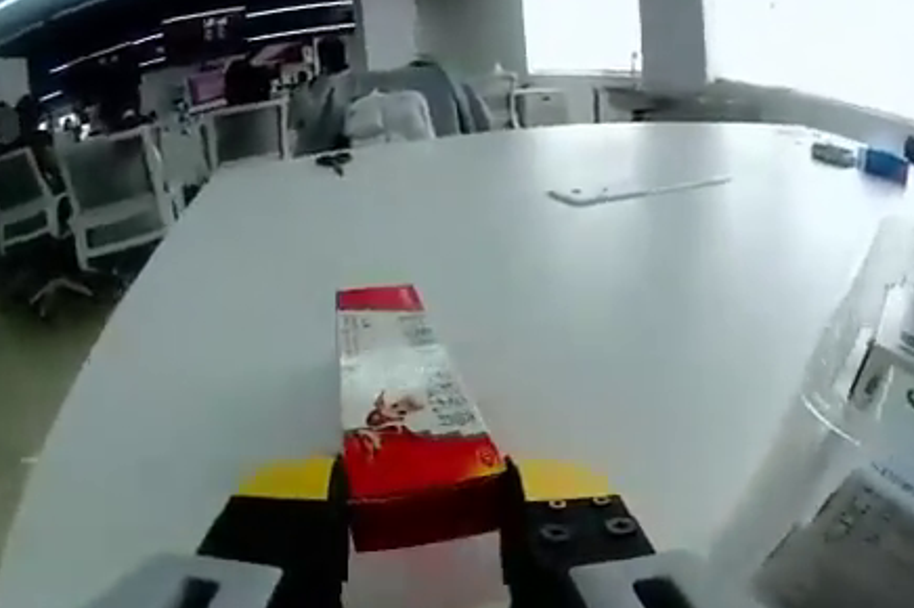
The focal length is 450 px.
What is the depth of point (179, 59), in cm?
257.4
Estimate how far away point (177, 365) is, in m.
0.233
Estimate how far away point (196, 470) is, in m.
0.158
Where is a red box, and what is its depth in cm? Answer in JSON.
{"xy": [424, 464], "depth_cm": 9.9}
